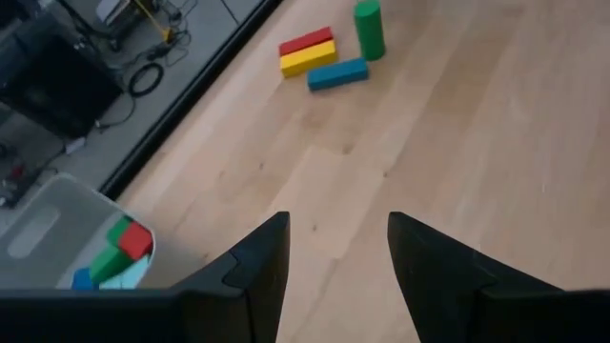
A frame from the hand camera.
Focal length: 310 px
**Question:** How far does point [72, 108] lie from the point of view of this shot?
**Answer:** Around 206.5 cm

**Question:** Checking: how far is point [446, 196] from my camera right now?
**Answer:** Around 26.7 cm

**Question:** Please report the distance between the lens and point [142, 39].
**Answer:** Around 258.0 cm

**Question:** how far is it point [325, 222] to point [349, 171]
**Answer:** Around 5.8 cm

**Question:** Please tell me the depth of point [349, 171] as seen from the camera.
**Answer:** Around 31.1 cm

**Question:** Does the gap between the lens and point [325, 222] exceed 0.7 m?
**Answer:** Nope

